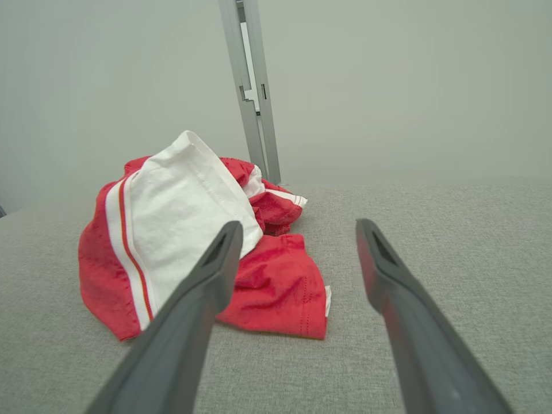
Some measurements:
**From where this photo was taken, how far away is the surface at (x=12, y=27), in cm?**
70.8 cm

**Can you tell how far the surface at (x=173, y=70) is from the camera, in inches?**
27.5 in

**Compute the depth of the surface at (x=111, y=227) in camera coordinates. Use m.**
0.234 m

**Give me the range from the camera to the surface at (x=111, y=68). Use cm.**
71.8 cm

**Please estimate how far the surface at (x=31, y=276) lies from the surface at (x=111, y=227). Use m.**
0.197 m

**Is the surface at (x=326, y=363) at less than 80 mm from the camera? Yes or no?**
no

